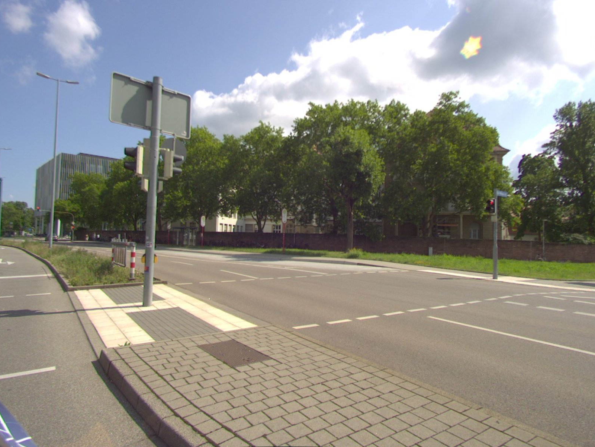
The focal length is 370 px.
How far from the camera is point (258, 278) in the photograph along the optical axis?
12.9 meters

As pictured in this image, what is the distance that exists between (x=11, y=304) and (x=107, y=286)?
7.11ft

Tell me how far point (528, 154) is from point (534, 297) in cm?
7948

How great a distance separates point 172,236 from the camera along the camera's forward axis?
60.9 meters

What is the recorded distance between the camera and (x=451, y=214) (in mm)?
54014

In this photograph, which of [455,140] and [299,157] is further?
[299,157]

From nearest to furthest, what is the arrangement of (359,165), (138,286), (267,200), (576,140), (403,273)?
(138,286), (403,273), (359,165), (267,200), (576,140)

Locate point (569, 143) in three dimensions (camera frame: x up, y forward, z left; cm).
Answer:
(1085, 5259, -3777)

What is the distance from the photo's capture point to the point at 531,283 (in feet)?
46.6

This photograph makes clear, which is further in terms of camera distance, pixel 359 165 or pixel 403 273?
pixel 359 165

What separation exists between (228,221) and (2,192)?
39974mm

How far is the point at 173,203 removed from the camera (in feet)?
165

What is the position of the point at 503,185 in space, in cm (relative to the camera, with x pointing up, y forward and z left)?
(419, 4279, -2337)

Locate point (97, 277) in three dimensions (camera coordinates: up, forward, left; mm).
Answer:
(-1628, 11418, 6247)

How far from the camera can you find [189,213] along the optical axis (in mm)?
63772

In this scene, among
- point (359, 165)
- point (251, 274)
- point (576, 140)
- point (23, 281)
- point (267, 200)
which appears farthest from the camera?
point (576, 140)

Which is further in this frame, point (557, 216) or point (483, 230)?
point (557, 216)

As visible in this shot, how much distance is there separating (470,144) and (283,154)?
79.3 feet

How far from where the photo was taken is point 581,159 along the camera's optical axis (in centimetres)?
5276

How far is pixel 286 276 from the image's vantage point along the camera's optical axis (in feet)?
45.5

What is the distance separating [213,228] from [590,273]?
6176cm

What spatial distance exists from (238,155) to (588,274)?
1535 inches

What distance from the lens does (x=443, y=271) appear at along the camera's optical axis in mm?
17454
